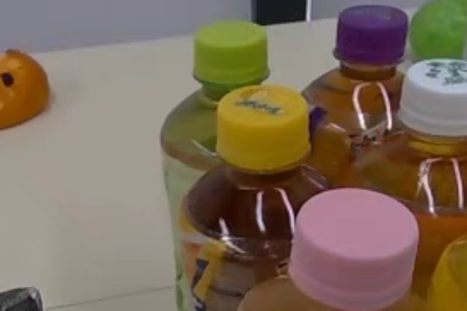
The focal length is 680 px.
Question: Give me the signed offset of the purple-capped bottle from the camera along each of the axes x right, y down, z forward, in mm.
Answer: (60, -63, 289)

